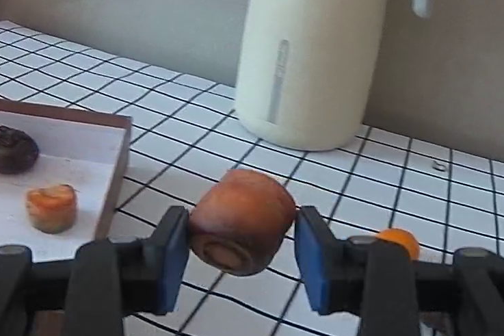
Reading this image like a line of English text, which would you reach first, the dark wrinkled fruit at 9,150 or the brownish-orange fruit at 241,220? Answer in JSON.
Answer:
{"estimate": "the dark wrinkled fruit"}
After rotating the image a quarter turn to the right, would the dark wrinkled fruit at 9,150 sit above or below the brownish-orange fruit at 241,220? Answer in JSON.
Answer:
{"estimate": "above"}
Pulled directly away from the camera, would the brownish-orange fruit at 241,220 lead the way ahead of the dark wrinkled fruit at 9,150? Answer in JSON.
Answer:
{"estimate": "no"}
